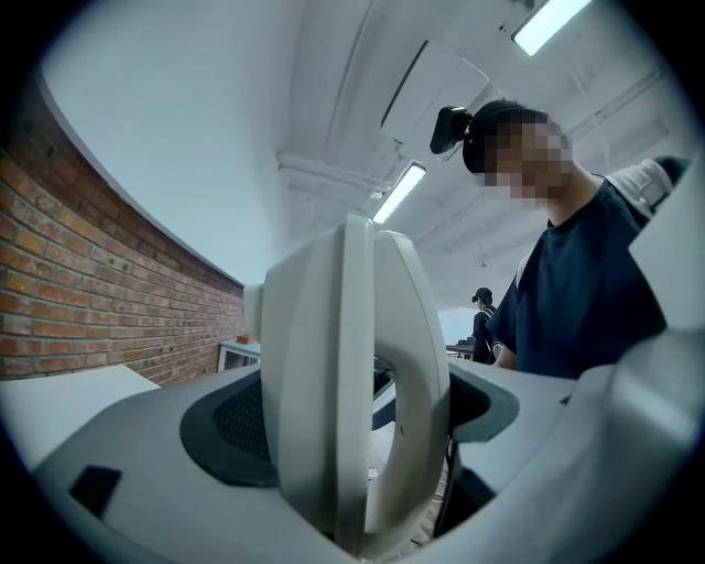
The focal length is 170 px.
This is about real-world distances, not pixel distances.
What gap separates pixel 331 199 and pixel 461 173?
1977 millimetres

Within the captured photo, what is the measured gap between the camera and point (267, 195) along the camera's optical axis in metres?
1.595

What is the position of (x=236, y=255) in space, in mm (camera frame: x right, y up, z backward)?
(-1048, 221, -1285)

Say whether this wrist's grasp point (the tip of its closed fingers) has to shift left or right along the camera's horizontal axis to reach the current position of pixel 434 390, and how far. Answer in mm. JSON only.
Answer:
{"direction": "right", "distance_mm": 31}

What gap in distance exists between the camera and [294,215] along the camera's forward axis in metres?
3.044

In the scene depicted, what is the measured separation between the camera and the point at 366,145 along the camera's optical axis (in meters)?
1.735

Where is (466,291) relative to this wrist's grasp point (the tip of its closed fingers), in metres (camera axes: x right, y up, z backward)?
(2.730, -0.226, -3.563)

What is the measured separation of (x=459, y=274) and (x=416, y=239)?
4.539 ft

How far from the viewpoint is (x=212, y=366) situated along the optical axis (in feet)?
4.105

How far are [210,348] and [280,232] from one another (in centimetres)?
200.0

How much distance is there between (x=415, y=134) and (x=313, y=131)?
1182 mm

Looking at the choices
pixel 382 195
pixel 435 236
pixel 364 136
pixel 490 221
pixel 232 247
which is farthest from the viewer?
pixel 435 236

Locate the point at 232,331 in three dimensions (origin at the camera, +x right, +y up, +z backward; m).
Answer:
(-1.500, -0.627, -1.739)

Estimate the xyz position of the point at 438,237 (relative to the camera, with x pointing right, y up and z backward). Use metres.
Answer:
(1.901, 0.972, -3.509)

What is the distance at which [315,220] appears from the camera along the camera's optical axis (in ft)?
10.503

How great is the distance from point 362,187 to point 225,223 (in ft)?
4.971

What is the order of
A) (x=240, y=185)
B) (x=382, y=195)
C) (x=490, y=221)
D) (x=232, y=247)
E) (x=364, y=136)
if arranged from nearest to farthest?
(x=240, y=185), (x=232, y=247), (x=364, y=136), (x=382, y=195), (x=490, y=221)

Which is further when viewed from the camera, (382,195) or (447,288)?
(447,288)

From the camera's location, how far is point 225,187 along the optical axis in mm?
844

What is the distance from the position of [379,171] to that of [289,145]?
1241mm

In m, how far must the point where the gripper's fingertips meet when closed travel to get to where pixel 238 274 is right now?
1.735

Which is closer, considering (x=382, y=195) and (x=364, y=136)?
(x=364, y=136)

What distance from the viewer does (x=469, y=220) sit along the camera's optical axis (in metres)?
2.757

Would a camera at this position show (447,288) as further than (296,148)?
Yes

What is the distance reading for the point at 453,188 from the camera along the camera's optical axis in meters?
2.176

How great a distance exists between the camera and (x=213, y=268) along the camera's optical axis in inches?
45.07

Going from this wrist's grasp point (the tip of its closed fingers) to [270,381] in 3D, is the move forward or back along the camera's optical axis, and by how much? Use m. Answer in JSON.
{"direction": "back", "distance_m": 0.042}
